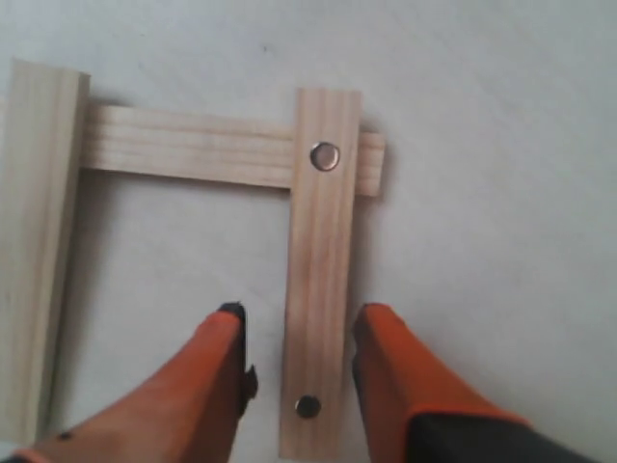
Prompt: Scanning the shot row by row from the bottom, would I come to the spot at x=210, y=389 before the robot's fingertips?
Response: yes

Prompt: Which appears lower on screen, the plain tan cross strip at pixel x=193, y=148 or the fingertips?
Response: the fingertips

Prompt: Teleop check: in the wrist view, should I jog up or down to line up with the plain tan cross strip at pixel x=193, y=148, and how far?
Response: up 4.2 centimeters

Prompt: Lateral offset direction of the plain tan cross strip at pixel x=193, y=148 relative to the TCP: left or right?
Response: left

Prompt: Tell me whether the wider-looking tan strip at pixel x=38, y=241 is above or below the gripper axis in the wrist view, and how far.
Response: up 1.8 centimeters

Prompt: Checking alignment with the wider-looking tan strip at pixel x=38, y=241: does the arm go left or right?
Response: left

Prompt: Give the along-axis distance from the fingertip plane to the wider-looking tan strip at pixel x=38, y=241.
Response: 1.8 centimeters

